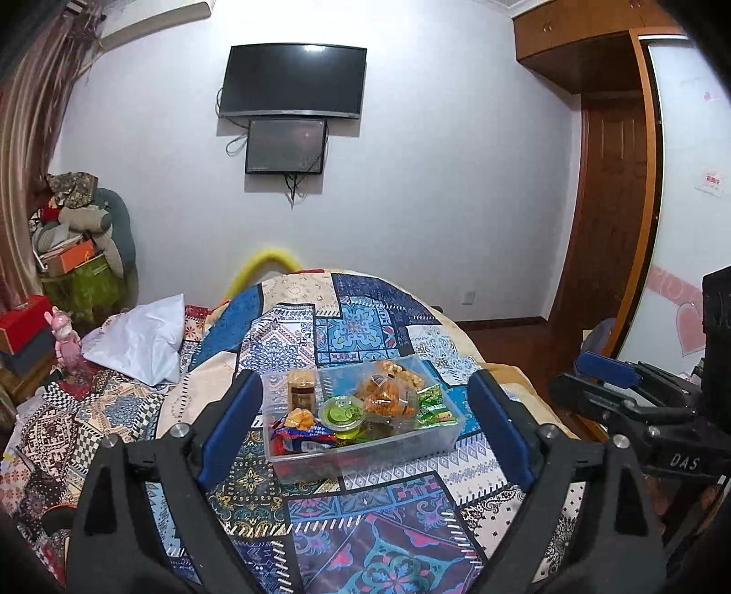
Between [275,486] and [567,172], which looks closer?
[275,486]

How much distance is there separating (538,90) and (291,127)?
5.732 ft

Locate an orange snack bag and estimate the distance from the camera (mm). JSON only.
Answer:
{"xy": [386, 398], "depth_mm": 320}

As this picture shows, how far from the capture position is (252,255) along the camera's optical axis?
4.738 ft

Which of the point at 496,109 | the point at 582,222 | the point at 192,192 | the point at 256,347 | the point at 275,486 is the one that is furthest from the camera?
the point at 582,222

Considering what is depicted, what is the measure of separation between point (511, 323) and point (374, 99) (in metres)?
1.88

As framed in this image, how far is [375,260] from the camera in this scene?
5.282 ft

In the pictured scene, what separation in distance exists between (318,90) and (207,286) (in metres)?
1.23

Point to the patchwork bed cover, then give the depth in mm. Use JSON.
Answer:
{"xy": [361, 526], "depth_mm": 242}

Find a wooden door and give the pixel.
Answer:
[608,206]

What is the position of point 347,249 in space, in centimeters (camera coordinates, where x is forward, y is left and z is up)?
(155.1, 10.4, 25.3)

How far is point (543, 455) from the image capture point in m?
0.06

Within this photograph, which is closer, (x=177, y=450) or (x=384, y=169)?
(x=177, y=450)

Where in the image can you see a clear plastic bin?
(366, 446)

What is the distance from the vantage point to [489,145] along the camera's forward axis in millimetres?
1447

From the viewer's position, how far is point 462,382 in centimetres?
51.7

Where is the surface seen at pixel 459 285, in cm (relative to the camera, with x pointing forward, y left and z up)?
(180.2, -61.7, 6.3)

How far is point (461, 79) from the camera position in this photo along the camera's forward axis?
1.25 metres

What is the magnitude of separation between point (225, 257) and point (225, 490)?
1.38 meters

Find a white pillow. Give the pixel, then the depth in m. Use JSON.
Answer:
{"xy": [137, 341], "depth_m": 0.688}

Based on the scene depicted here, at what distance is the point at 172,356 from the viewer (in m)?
0.71

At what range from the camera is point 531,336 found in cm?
196.0

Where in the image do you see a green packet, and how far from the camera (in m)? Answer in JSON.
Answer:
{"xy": [432, 407], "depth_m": 0.335}
